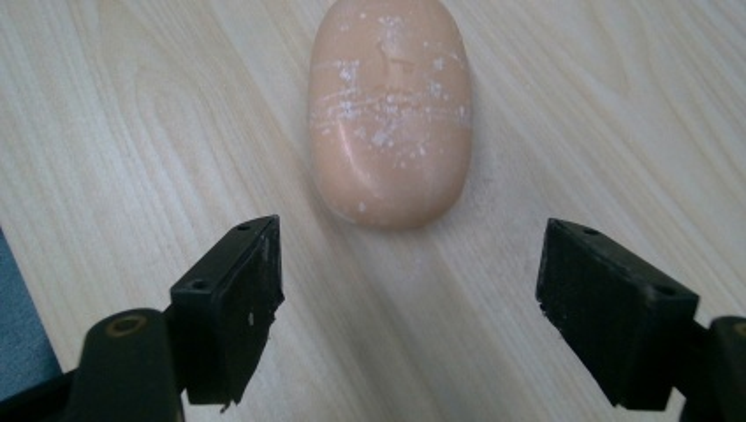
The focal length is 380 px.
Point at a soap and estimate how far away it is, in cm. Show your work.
Pixel: (389, 109)
Edges: (308, 114), (470, 114)
Span in the image = 470 - 308 = 162 px
Actual span: about 5.6 cm
Distance = focal length * actual span / span in the image = 380 * 5.6 / 162 = 13.1 cm
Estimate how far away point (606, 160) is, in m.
0.153
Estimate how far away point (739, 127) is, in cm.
15.7
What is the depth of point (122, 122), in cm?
14.9
